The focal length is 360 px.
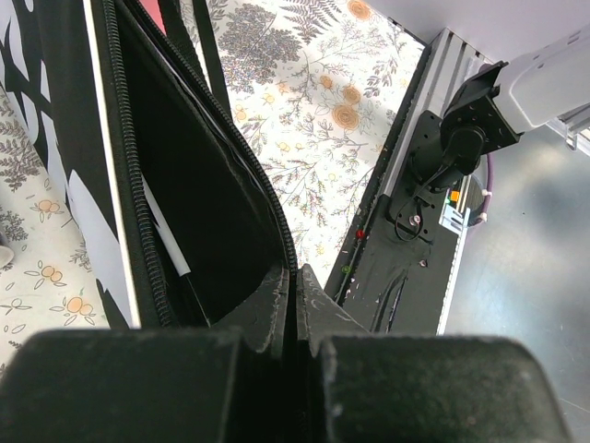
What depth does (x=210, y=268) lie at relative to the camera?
16.8 centimetres

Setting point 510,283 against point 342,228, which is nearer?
point 342,228

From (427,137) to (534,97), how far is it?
188 millimetres

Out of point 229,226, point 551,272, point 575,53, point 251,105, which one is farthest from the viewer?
point 551,272

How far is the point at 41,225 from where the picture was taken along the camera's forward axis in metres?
0.31

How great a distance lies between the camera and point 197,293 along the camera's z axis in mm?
172

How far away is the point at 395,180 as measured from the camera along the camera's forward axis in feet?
1.53

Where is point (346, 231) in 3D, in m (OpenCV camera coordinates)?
(0.058, 0.007, 0.419)

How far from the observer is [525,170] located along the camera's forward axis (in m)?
0.57

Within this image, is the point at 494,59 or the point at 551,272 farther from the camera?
the point at 494,59

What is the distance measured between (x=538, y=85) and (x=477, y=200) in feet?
0.71

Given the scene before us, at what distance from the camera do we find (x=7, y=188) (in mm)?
313

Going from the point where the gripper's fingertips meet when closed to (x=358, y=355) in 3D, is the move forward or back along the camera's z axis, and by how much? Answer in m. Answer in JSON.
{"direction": "back", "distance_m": 0.116}

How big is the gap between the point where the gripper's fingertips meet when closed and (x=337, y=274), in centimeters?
25.9

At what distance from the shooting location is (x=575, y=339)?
48.8cm

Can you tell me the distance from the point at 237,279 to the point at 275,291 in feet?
0.18

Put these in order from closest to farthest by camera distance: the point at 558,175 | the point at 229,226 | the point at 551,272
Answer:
the point at 229,226 < the point at 551,272 < the point at 558,175

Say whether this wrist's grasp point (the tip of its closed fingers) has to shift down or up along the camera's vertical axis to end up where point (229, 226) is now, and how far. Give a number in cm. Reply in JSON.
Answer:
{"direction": "up", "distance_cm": 1.9}

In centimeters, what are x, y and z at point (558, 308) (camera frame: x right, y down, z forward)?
(36.4, 11.7, 49.5)

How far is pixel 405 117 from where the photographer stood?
517mm

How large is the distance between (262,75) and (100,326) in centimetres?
33.7

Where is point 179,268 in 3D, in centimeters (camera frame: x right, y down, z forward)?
(-5.5, 2.0, 16.8)

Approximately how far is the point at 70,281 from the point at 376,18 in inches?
22.25

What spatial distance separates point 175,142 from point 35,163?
0.858 feet

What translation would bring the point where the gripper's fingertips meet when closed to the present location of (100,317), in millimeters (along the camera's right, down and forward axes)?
(-166, 59, 155)

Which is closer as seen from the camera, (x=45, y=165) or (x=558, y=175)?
(x=45, y=165)

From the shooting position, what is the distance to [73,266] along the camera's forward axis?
12.22 inches
